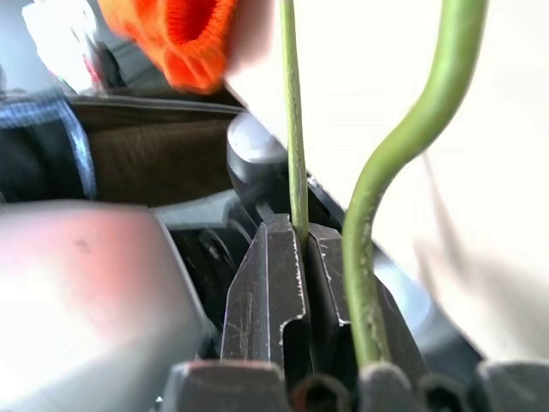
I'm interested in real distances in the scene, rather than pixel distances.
- How far is the spot at (x=524, y=85) to the spot at (x=518, y=39)? A rough figure will do.
- 1 centimeter
- What's the range from the camera to the spot at (x=524, y=85)?
a. 30 centimeters
b. 56 centimeters
c. 8 centimeters
d. 15 centimeters
- c
- Which one is closer to the lens, the spot at (x=419, y=81) or the spot at (x=528, y=93), in this image?
a. the spot at (x=528, y=93)
b. the spot at (x=419, y=81)
- a
